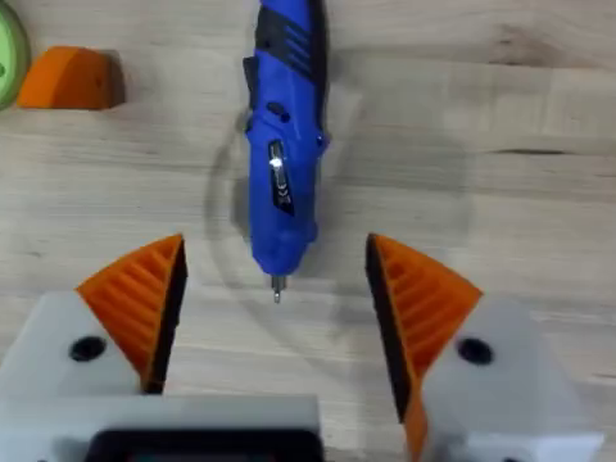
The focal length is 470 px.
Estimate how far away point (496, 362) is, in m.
0.12
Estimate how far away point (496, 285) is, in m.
0.36
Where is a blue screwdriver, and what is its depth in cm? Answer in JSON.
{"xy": [282, 128], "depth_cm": 30.5}
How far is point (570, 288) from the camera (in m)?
0.36
